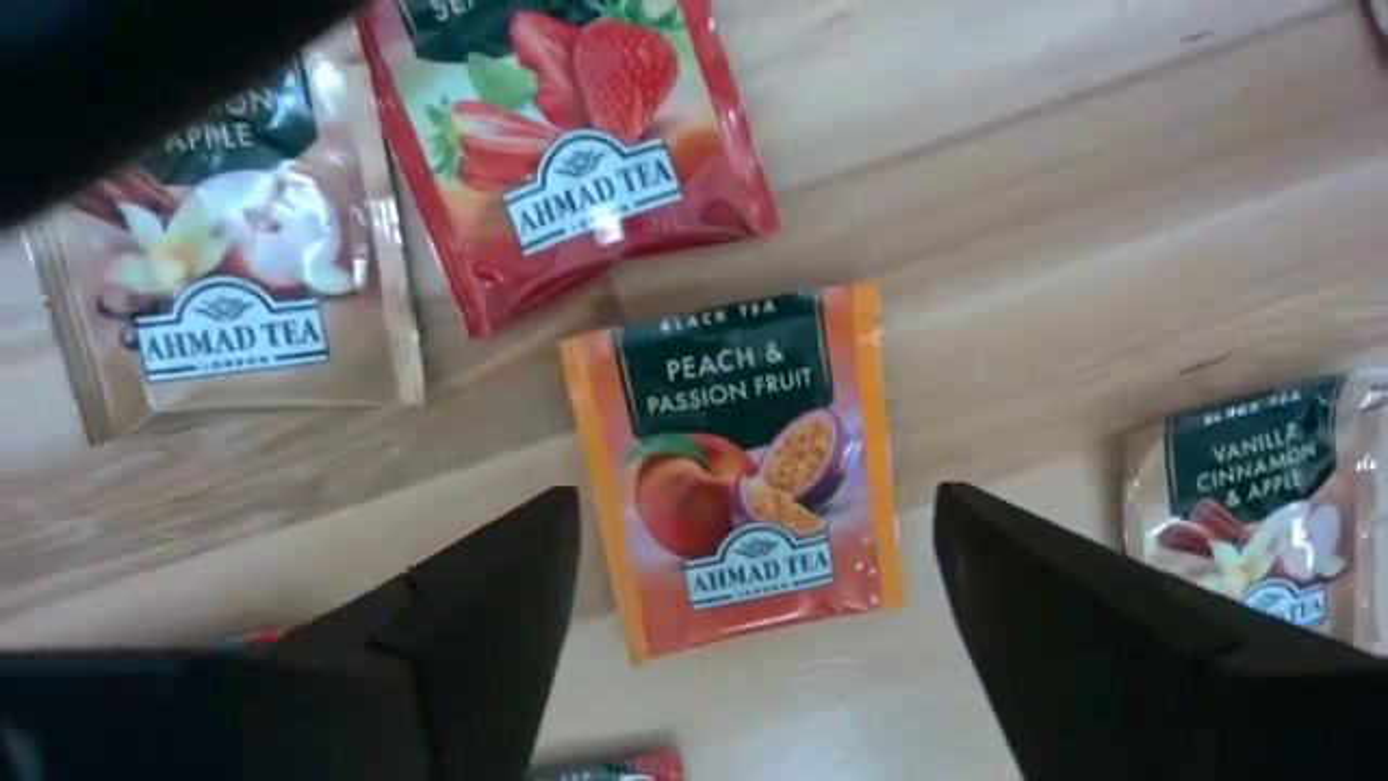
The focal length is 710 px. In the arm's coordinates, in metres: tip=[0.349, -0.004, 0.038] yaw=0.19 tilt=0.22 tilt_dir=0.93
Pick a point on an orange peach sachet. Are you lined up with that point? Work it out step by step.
Orange peach sachet: pixel (738, 469)
Where the gripper would land: (713, 448)
Gap right in the image ≈ 0.006 m
Gap up in the image ≈ -0.005 m
Image right, in the arm's axes = (cos(yaw), sin(yaw)) = (cos(0.19), sin(0.19)) = (0.982, 0.189)
Image up, in the arm's axes = (-sin(yaw), cos(yaw)) = (-0.189, 0.982)
Move = gap right × image right + gap up × image up = 0.006 × (0.982, 0.189) + (-0.005) × (-0.189, 0.982) = (0.007, -0.004) m
Target = tip + move = (0.349, -0.004) + (0.007, -0.004) = (0.356, -0.008) m
Length of the move = √(0.007² + (-0.004)²) = 0.008 m
Lined up (within 0.02 m)? 0.008 < 0.02, so yes
